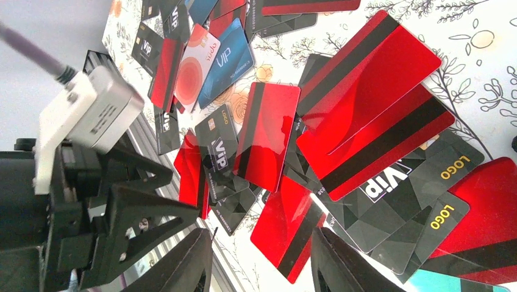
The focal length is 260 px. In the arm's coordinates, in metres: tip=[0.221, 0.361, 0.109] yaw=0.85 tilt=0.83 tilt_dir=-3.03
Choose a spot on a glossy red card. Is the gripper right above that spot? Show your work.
Glossy red card: at (264, 135)
Spot straight below the gripper: (361, 209)
Error right in the image ≈ -0.079 m
Error up in the image ≈ 0.055 m
Image right, in the arm's axes = (cos(yaw), sin(yaw)) = (cos(0.85), sin(0.85)) = (0.660, 0.751)
Image up, in the arm's axes = (-sin(yaw), cos(yaw)) = (-0.751, 0.660)
Move = error right × image right + error up × image up = -0.079 × (0.660, 0.751) + 0.055 × (-0.751, 0.660) = (-0.093, -0.023) m
Goal = tip + move = (0.221, 0.361) + (-0.093, -0.023) = (0.128, 0.338) m
Length of the move = √((-0.093)² + (-0.023)²) = 0.096 m
Lined up (within 0.02 m)? 0.096 ≥ 0.02, so no
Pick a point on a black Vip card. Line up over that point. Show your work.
Black Vip card: at (216, 135)
Spot straight below the gripper: (361, 209)
Error right in the image ≈ -0.144 m
Error up in the image ≈ 0.061 m
Image right, in the arm's axes = (cos(yaw), sin(yaw)) = (cos(0.85), sin(0.85)) = (0.660, 0.751)
Image up, in the arm's axes = (-sin(yaw), cos(yaw)) = (-0.751, 0.660)
Move = error right × image right + error up × image up = -0.144 × (0.660, 0.751) + 0.061 × (-0.751, 0.660) = (-0.141, -0.068) m
Goal = tip + move = (0.221, 0.361) + (-0.141, -0.068) = (0.080, 0.293) m
Length of the move = √((-0.141)² + (-0.068)²) = 0.157 m
Lined up before moving (within 0.02 m)? 0.157 ≥ 0.02, so no
